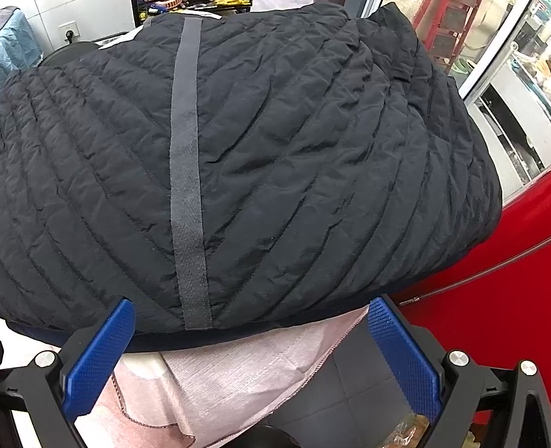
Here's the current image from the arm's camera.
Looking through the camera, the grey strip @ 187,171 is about 146 mm away.
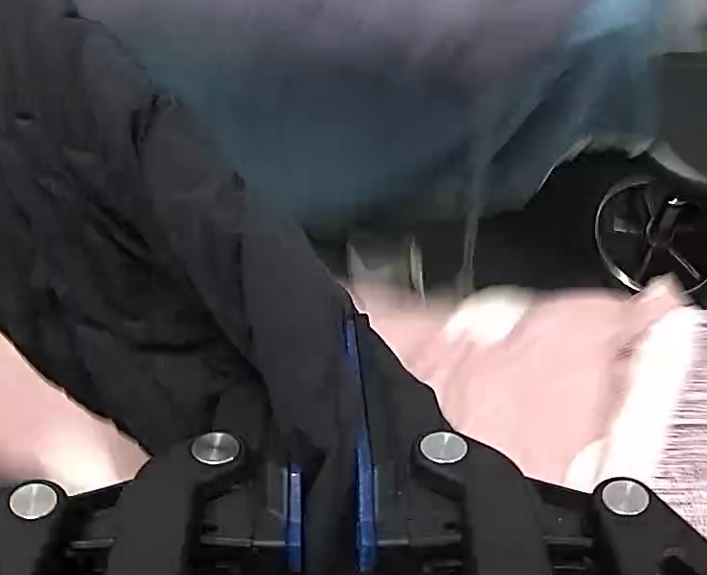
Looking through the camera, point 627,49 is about 651 mm away.
